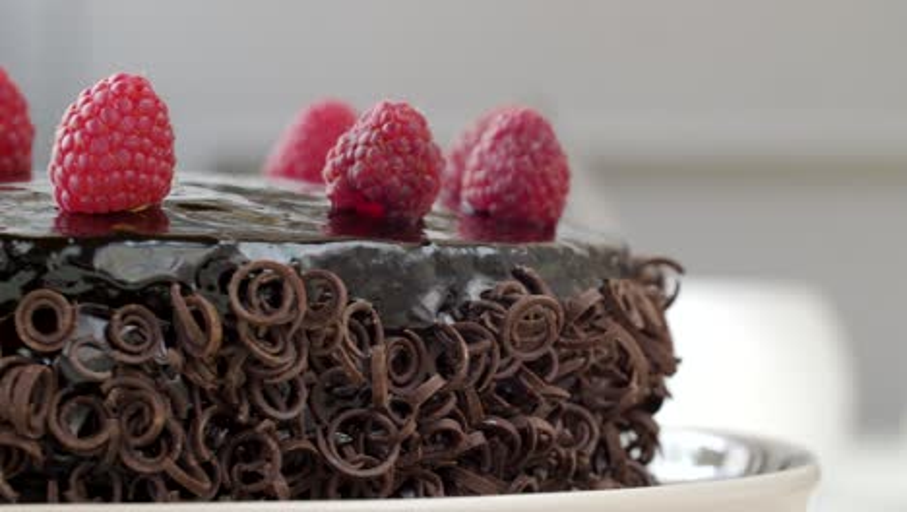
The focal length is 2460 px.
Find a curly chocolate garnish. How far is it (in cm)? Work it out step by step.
Pixel: (361, 445)
Edges: (318, 439), (398, 448)
Size in the image = √((398 - 318)² + (448 - 439)²) = 81 px
Actual size ≈ 1.3 cm
Depth = focal length × actual size / size in the image = 2460 × 1.3 / 81 = 39.5 cm
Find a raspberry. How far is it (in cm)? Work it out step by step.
Pixel: (113, 148)
Edges: (86, 212), (144, 78)
Size in the image = √((144 - 86)² + (212 - 78)²) = 146 px
Actual size ≈ 2.3 cm
Depth = focal length × actual size / size in the image = 2460 × 2.3 / 146 = 38.8 cm
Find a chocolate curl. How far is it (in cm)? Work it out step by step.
Pixel: (642, 322)
Edges: (617, 282), (675, 371)
Size in the image = √((675 - 617)² + (371 - 282)²) = 106 px
Actual size ≈ 1.9 cm
Depth = focal length × actual size / size in the image = 2460 × 1.9 / 106 = 44.1 cm
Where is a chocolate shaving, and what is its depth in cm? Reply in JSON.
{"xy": [45, 320], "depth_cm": 36.9}
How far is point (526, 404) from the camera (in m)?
0.41
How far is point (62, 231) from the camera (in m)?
0.38
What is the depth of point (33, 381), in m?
0.36
